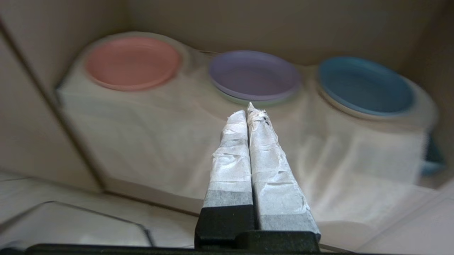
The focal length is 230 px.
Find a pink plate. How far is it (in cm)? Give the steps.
Position in the image: (132, 63)
Edge pixels: (85, 63), (182, 63)
Size in pixels = 182 - 85 = 97 px
True size: about 20.4 cm
Depth = focal length * true size / size in pixels = 230 * 20.4 / 97 = 48.4 cm
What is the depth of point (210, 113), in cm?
42.3
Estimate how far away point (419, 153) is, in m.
0.41
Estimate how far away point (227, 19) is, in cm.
62.0
